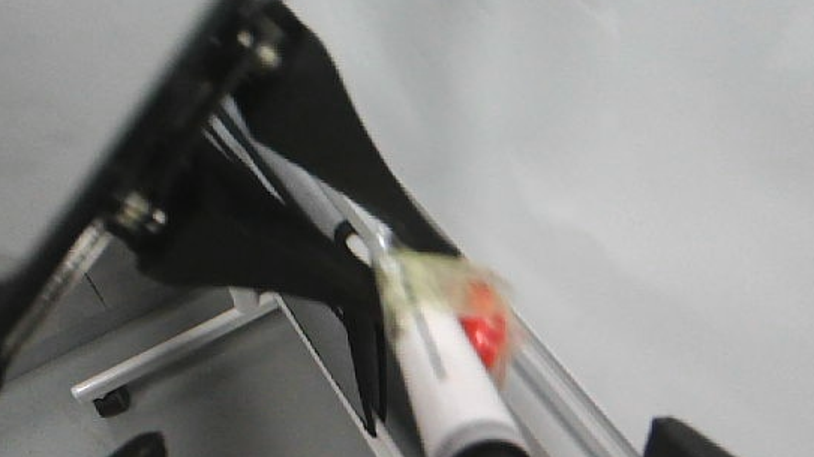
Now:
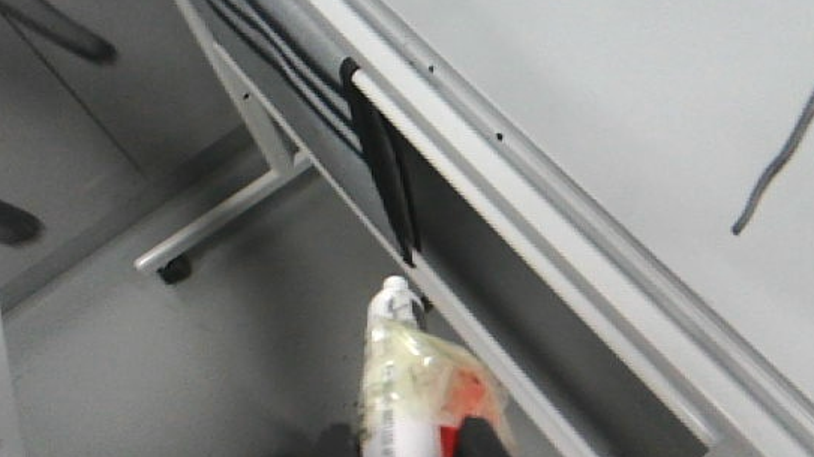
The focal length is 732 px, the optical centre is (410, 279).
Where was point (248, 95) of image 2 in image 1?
hidden
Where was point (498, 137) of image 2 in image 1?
hidden
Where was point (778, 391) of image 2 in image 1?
out of view
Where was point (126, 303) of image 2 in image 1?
[52, 431]
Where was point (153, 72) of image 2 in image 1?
hidden
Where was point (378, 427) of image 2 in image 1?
moved
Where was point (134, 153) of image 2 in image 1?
[94, 275]
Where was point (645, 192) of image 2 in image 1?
hidden
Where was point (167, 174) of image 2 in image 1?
[124, 300]
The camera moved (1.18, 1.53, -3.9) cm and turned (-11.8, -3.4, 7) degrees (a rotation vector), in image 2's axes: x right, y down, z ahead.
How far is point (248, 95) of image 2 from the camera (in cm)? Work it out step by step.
Match in image 1: hidden, so can't triangulate
Estimated depth ≈ 102.6 cm
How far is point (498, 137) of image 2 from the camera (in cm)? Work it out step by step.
Match in image 1: hidden, so can't triangulate
Estimated depth ≈ 30.2 cm
